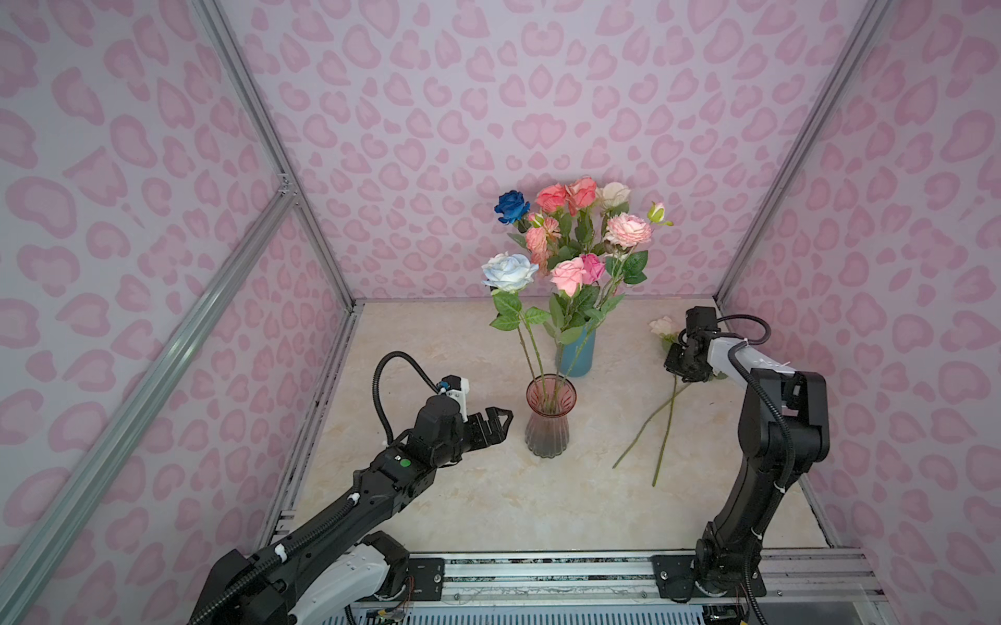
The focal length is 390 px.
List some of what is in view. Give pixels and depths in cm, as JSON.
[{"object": "coral pink artificial rose", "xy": [550, 198], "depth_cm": 81.4}, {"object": "blue artificial rose", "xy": [513, 207], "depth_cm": 79.3}, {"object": "red ribbed glass vase", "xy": [550, 398], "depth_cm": 82.3}, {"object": "pink carnation spray stem", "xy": [538, 237], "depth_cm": 76.3}]
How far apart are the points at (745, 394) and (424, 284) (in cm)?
93.6
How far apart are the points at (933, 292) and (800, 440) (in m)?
0.394
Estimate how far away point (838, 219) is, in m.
0.826
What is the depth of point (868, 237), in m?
0.761
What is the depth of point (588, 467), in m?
0.893
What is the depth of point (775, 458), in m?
0.541
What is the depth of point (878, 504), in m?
0.746
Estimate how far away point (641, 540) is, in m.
0.804
